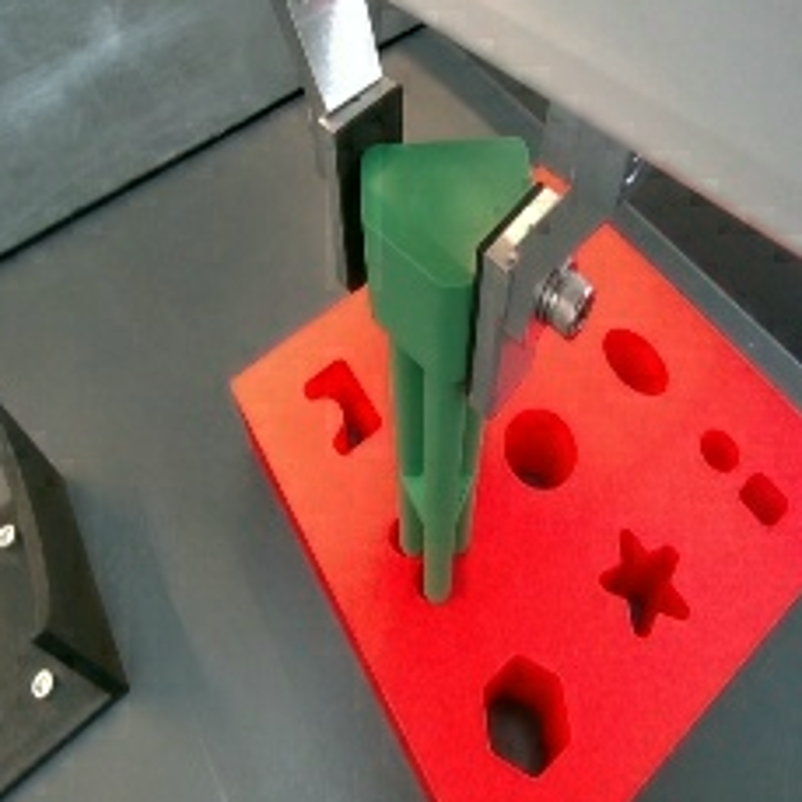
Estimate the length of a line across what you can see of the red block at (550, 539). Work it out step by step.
Real span ≈ 23.6 cm
Opposite edges: (350, 640), (801, 415)
Span in the image = sqrt((801 - 350)^2 + (640 - 415)^2) = 504 px
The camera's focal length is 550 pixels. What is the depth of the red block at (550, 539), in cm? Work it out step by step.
Depth = focal length * real span / span in the image = 550 * 23.6 / 504 = 25.8 cm
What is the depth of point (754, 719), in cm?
25.9
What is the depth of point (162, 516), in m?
0.316
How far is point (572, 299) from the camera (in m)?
0.108
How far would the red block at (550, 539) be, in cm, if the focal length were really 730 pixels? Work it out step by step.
Depth = focal length * real span / span in the image = 730 * 23.6 / 504 = 34.2 cm
